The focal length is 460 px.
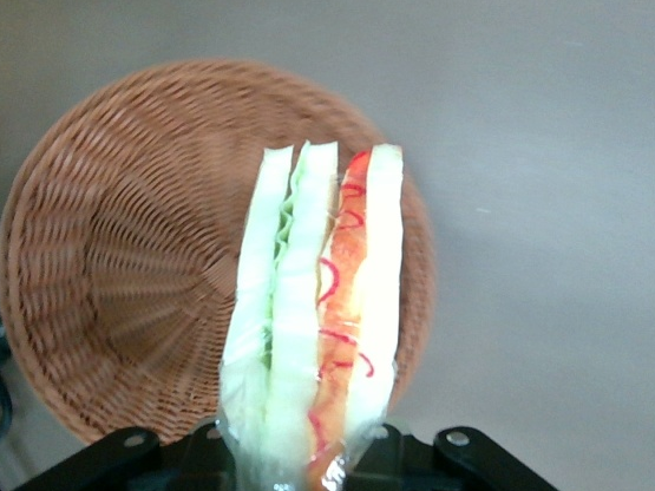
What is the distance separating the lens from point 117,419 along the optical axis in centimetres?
33.6

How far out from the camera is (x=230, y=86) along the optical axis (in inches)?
11.73

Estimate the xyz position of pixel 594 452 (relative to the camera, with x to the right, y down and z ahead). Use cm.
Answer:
(22.5, 17.5, 37.5)

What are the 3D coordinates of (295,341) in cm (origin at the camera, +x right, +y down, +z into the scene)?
(-0.8, 2.5, 11.7)

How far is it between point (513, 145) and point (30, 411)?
443 mm

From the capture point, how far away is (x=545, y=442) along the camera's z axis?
1.230 ft

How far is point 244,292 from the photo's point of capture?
13.2cm

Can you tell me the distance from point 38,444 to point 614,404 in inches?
18.84

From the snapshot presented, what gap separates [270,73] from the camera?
290 millimetres

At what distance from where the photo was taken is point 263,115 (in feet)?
1.041

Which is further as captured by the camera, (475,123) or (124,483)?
(475,123)

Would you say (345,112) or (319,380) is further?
(345,112)

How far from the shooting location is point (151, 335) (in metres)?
0.355

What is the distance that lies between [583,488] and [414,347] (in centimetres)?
22.2

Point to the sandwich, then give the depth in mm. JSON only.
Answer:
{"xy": [313, 323], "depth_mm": 119}

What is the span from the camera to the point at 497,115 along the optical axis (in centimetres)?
34.5

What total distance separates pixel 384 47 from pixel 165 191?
0.194 metres
